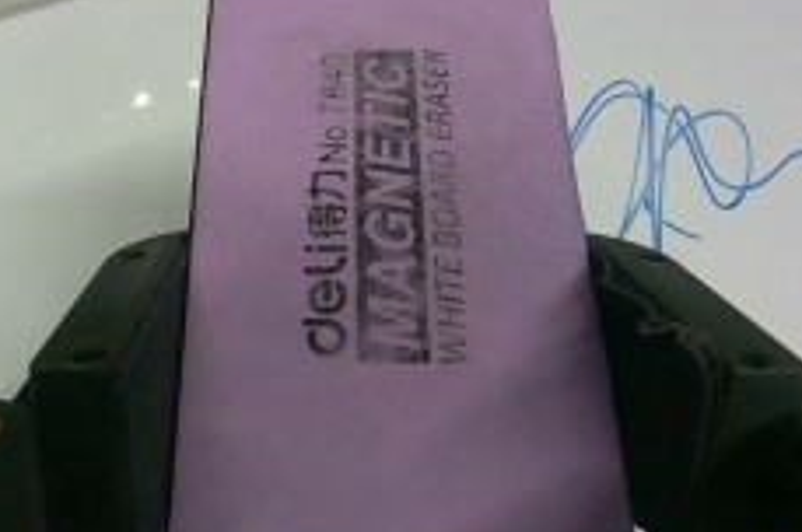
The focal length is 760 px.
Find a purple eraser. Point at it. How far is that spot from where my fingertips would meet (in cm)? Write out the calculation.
Where the fingertips would meet: pixel (376, 317), depth ~ 11.4 cm
Purple eraser: pixel (401, 519), depth ~ 8.1 cm
Forward = object depth - fingertip depth = 8.1 - 11.4 = -3.3 cm
Right of the fingertips ~ 0.0 cm
Down from the fingertips ~ 2.0 cm
Distance = sqrt(forward**2 + right**2 + down**2) = sqrt((-3.3)**2 + 0.0**2 + 2.0**2) = 3.9 cm
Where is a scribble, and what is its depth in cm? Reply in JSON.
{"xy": [670, 127], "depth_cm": 23.0}
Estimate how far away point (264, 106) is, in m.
0.10
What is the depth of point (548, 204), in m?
0.10
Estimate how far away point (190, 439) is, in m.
0.08
